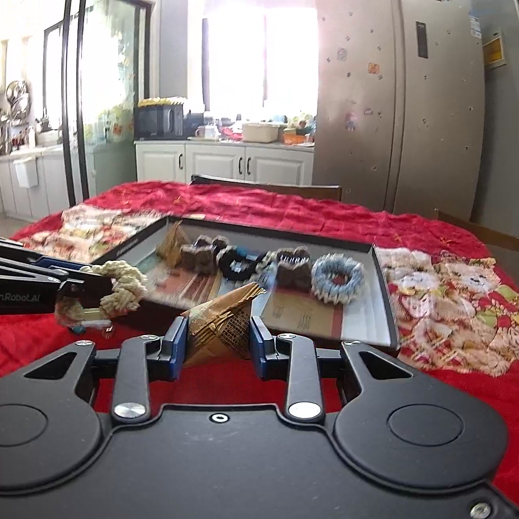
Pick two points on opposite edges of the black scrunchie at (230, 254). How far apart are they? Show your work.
Real size ≈ 4.7 cm
Edge pixels: (217, 260), (255, 269)
Apparent size = sqrt((255 - 217)^2 + (269 - 260)^2) = 39 px
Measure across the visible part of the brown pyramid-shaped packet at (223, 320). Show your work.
Real size ≈ 3.0 cm
Edge pixels: (220, 296), (228, 358)
Apparent size = sqrt((228 - 220)^2 + (358 - 296)^2) = 63 px
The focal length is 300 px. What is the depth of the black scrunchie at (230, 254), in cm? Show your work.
Depth = focal length * real size / apparent size = 300 * 4.7 / 39 = 36.2 cm
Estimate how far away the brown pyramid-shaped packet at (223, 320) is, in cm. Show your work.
Depth = focal length * real size / apparent size = 300 * 3.0 / 63 = 14.3 cm
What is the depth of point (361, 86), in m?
1.138
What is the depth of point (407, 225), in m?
0.545
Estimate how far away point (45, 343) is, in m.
0.247
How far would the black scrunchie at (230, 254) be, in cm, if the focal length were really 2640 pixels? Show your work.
Depth = focal length * real size / apparent size = 2640 * 4.7 / 39 = 318.2 cm
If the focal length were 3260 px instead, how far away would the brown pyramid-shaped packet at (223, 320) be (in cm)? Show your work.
Depth = focal length * real size / apparent size = 3260 * 3.0 / 63 = 155.2 cm
